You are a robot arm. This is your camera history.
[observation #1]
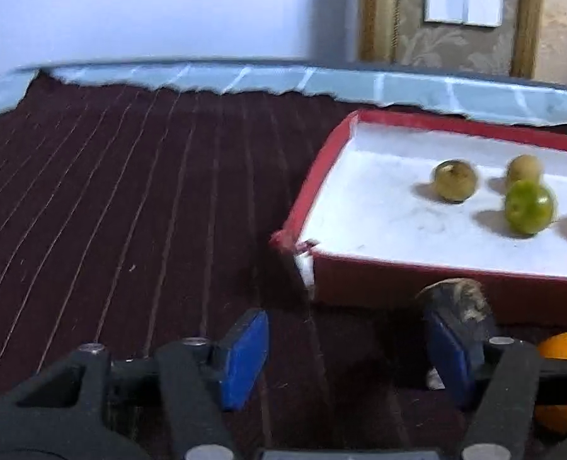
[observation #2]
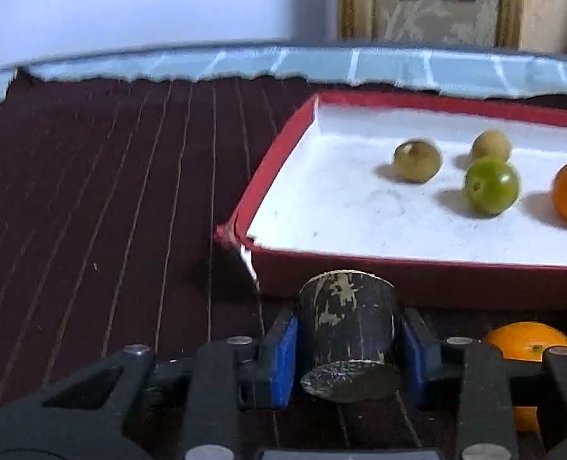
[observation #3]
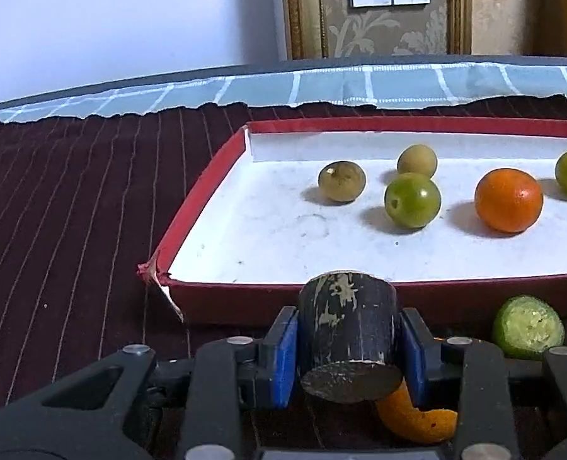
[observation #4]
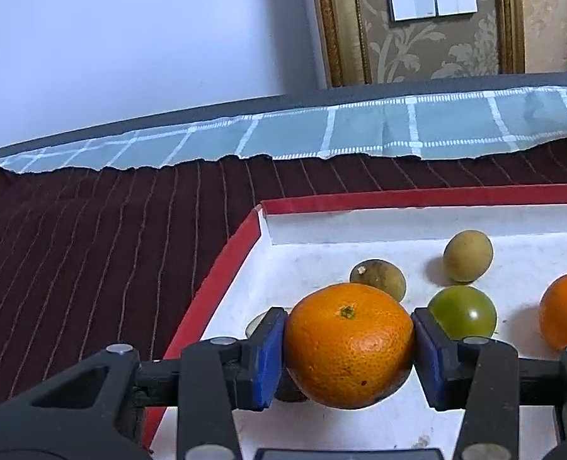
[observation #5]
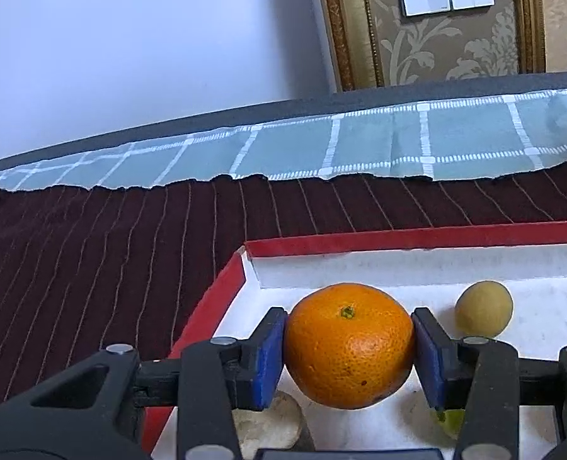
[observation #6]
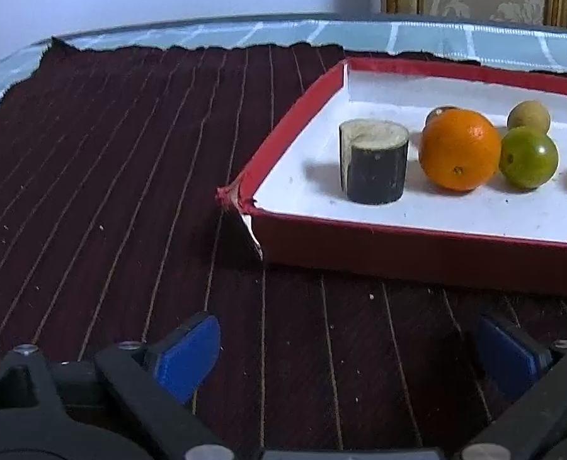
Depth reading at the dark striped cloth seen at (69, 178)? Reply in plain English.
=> The range from the camera to the dark striped cloth seen at (69, 178) is 11.6 inches.
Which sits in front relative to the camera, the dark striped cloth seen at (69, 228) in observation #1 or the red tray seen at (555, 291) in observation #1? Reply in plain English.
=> The dark striped cloth seen at (69, 228) in observation #1 and the red tray seen at (555, 291) in observation #1 differ in depth, and the closer of them is the red tray.
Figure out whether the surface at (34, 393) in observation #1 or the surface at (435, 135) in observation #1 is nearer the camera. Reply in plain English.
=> From the camera's viewpoint, the closer of the surface at (435, 135) in observation #1 and the surface at (34, 393) in observation #1 is the surface at (34, 393) in observation #1.
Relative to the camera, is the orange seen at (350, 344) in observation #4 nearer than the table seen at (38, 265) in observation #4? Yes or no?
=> yes
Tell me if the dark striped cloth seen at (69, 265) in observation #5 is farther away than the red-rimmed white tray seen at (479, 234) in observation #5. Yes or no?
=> yes
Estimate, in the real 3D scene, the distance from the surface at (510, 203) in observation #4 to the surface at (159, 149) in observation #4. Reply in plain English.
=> Between the surface at (510, 203) in observation #4 and the surface at (159, 149) in observation #4, the distance is 16.0 inches.
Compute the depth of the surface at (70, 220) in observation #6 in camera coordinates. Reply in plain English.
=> The distance from the camera to the surface at (70, 220) in observation #6 is 9.9 inches.
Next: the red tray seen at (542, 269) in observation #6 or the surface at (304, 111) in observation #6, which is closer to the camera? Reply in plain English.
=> Measured from the camera, the closer of the red tray seen at (542, 269) in observation #6 and the surface at (304, 111) in observation #6 is the red tray seen at (542, 269) in observation #6.
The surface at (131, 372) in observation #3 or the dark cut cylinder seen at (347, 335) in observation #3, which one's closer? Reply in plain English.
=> Comparing the dark cut cylinder seen at (347, 335) in observation #3 with the surface at (131, 372) in observation #3, the nearer to the camera is the surface at (131, 372) in observation #3.
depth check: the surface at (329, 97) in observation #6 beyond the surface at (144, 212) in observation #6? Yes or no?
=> yes
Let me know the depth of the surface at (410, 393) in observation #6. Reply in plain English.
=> The surface at (410, 393) in observation #6 has a depth from the camera of 5.8 inches.
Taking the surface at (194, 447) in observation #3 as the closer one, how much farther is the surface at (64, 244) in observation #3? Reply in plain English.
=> Depth-wise, the surface at (64, 244) in observation #3 exceeds the surface at (194, 447) in observation #3 by 9.8 inches.
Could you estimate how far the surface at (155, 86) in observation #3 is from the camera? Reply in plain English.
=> Relative to the camera, the surface at (155, 86) in observation #3 sits at a depth of 24.9 inches.
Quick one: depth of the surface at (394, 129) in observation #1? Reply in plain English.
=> Along the camera's viewing axis, the surface at (394, 129) in observation #1 is 13.6 inches out.
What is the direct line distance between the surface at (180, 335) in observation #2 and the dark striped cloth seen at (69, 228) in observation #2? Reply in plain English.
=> Between the surface at (180, 335) in observation #2 and the dark striped cloth seen at (69, 228) in observation #2, the distance is 5.0 inches.
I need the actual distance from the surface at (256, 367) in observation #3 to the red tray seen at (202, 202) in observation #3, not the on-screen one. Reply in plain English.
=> Measured point to point, the surface at (256, 367) in observation #3 and the red tray seen at (202, 202) in observation #3 are 7.5 inches apart.
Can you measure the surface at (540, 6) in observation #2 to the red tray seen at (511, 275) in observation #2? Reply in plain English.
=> From the surface at (540, 6) in observation #2 to the red tray seen at (511, 275) in observation #2 it is 40.0 inches.
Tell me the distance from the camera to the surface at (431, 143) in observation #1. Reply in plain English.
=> From where the picture was taken, the surface at (431, 143) in observation #1 is about 13.6 inches away.
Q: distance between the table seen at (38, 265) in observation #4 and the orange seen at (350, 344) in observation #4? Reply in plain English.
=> From the table seen at (38, 265) in observation #4 to the orange seen at (350, 344) in observation #4 it is 13.1 inches.
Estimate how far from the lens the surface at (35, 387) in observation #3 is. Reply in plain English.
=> The camera sees the surface at (35, 387) in observation #3 at a depth of 8.1 inches.
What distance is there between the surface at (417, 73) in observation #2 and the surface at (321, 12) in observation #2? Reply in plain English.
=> The surface at (417, 73) in observation #2 and the surface at (321, 12) in observation #2 are 18.9 inches apart.
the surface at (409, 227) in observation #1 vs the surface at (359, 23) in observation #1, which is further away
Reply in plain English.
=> Checking the surface at (409, 227) in observation #1 against the surface at (359, 23) in observation #1, the farther from the camera turns out to be the surface at (359, 23) in observation #1.
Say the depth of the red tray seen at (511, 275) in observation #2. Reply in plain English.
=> The estimated depth of the red tray seen at (511, 275) in observation #2 from the camera is 7.0 inches.
